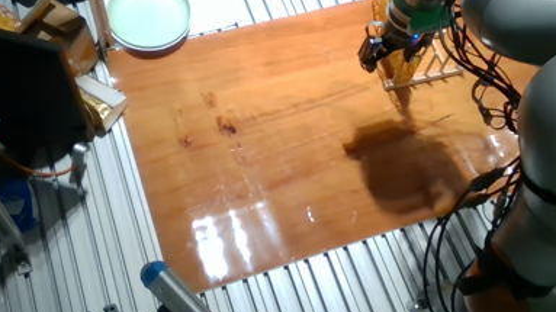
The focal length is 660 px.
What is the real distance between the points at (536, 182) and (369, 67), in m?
0.56
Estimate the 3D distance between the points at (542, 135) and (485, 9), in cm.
20.9
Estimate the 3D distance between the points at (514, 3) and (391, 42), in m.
0.43
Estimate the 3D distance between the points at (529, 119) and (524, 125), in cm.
1.3
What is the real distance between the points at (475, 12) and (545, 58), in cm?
10.9
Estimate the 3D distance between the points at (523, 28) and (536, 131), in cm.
16.1
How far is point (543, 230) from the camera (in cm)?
85.7
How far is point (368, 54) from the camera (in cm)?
124.9
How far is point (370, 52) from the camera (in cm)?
124.6
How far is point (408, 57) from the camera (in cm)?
134.3
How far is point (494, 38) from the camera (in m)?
0.85
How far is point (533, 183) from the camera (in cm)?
82.2
